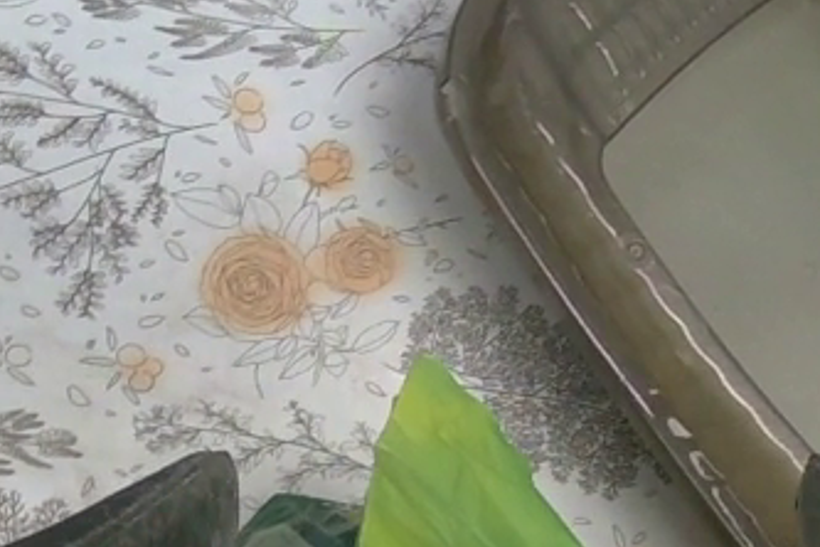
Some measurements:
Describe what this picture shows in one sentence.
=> A bright green object and a brownish-grey plastic tray or bin sit on a white surface printed with orange flowers and grey plants, with dark gripper parts at the bottom edge.
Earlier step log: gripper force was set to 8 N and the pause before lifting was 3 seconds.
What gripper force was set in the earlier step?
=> 8 N
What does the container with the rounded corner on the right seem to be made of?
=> It seems to be made of shiny plastic.
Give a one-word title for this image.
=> Tabletop
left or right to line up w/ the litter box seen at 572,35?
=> It's right for the litter box seen at 572,35.
